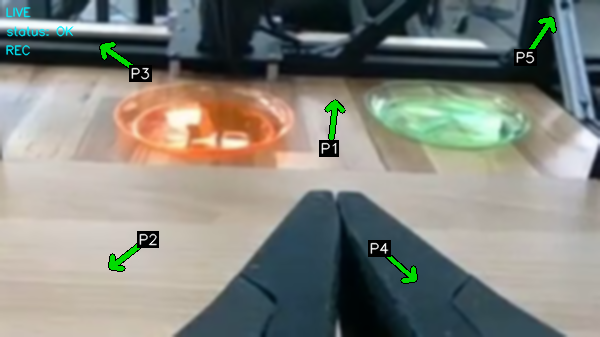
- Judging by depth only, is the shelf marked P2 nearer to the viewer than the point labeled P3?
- Yes
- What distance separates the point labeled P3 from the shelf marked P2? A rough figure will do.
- 48 cm
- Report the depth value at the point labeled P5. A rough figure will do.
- 76 cm
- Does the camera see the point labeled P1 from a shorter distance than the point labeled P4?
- No
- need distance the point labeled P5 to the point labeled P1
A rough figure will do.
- 28 cm
